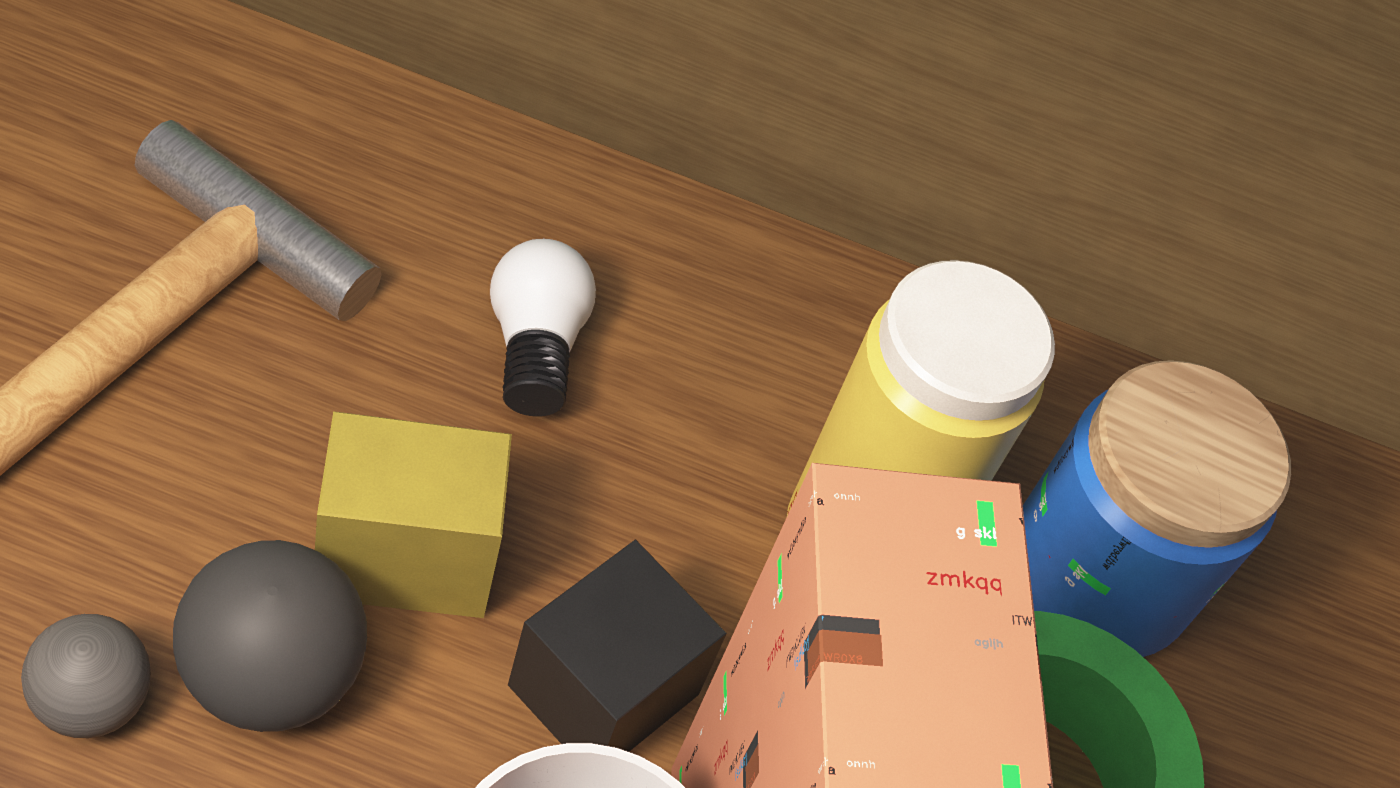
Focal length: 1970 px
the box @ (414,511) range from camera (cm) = 69.5
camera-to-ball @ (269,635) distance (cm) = 66.0
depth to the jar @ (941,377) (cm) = 66.5
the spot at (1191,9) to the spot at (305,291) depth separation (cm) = 133.8
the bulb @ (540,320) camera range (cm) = 78.7
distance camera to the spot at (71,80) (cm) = 85.2
